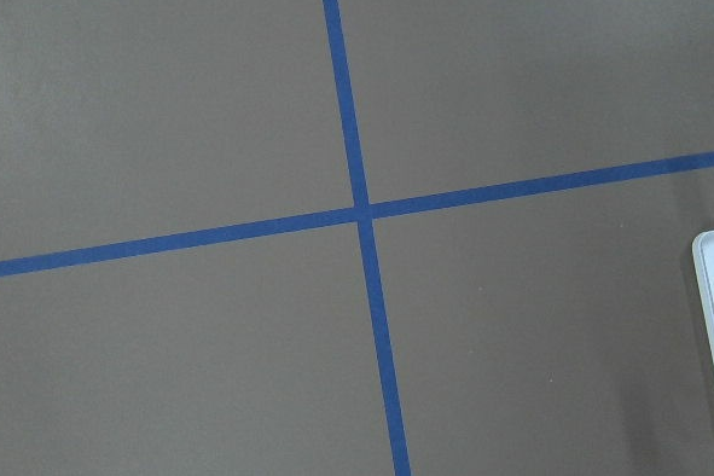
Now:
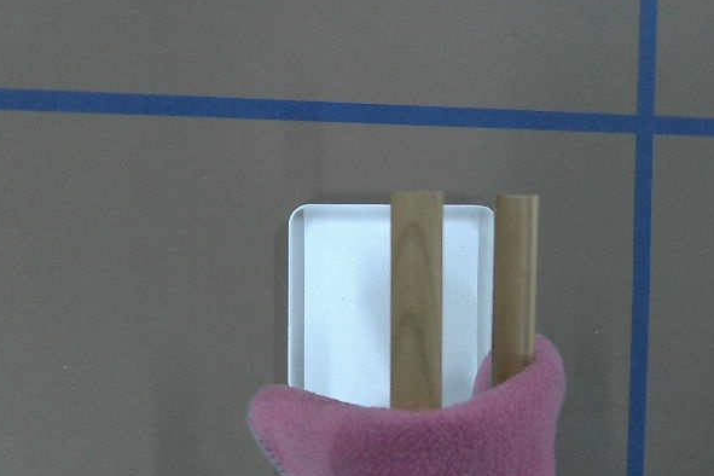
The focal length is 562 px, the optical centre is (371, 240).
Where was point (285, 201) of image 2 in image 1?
[683, 232]
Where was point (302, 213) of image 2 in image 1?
[701, 239]
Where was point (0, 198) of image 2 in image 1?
[484, 265]
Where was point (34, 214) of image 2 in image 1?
[509, 272]
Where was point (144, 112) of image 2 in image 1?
[571, 187]
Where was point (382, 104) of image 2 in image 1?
out of view
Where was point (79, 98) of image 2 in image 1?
[525, 185]
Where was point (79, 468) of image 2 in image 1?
[571, 457]
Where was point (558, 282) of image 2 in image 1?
out of view
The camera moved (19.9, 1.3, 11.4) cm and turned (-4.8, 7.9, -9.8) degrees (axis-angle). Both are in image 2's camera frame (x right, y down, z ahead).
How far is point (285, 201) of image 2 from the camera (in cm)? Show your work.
Same point in image 1: (683, 232)
Lens distortion: small
With the camera's turn undone = (683, 232) rotated by (4.8, -7.9, 9.8) degrees = (590, 231)
Parallax in x = 590 − 285 = 305 px
Pixels from centre = 590 − 371 = 219 px
Depth = (focal length × move right − pixels from centre × move ahead) / parallax = (562 × 19.9 − 219 × 11.4) / 305 = (11183.8 − 2496.6) / 305 = 8687.2 / 305 = 28.5 cm
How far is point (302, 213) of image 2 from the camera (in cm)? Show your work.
Same point in image 1: (701, 239)
Lens distortion: small
With the camera's turn undone = (701, 239) rotated by (4.8, -7.9, 9.8) degrees = (604, 240)
Parallax in x = 604 − 302 = 302 px
Pixels from centre = 604 − 371 = 233 px
Depth = (focal length × move right − pixels from centre × move ahead) / parallax = (562 × 19.9 − 233 × 11.4) / 302 = (11183.8 − 2656.2) / 302 = 8527.6 / 302 = 28.2 cm
